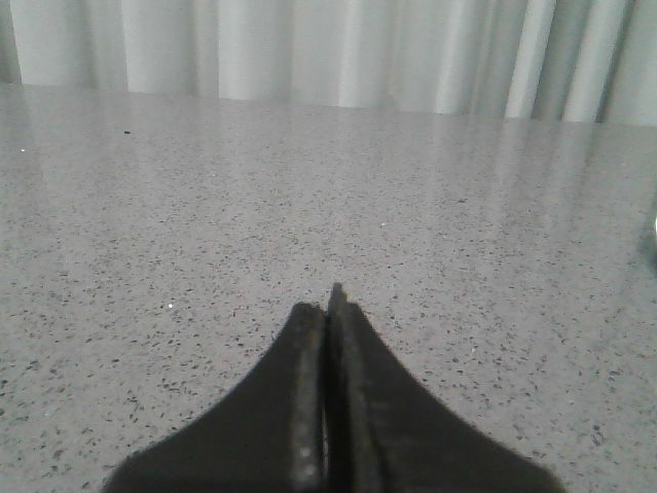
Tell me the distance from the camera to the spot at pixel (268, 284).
Roughly 11.2 inches.
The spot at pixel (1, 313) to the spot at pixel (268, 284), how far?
It comes to 5.1 inches.
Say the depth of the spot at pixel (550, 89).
28.3 inches.
